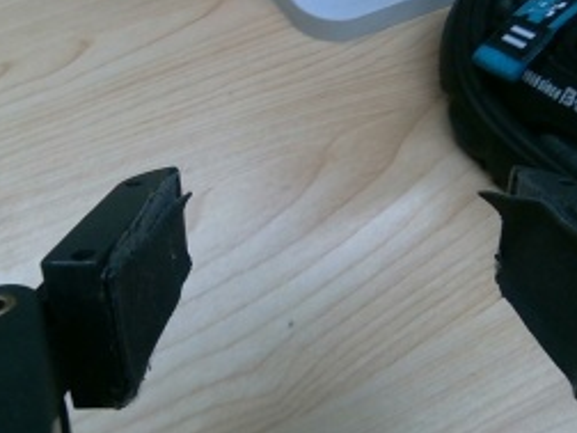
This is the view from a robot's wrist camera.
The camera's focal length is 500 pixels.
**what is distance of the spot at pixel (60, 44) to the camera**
The spot at pixel (60, 44) sits 22 cm from the camera.

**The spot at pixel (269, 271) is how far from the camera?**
The camera's distance to the spot at pixel (269, 271) comes out to 17 cm.

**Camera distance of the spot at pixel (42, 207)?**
The camera sees the spot at pixel (42, 207) at a depth of 18 cm.

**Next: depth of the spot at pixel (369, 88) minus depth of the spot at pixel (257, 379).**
From the viewpoint, the spot at pixel (369, 88) is farther than the spot at pixel (257, 379) by approximately 6 cm.

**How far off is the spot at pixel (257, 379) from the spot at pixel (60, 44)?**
The 3D distance between the spot at pixel (60, 44) and the spot at pixel (257, 379) comes to 17 cm.

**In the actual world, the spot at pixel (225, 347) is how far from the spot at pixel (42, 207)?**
The straight-line distance between the spot at pixel (225, 347) and the spot at pixel (42, 207) is 8 cm.

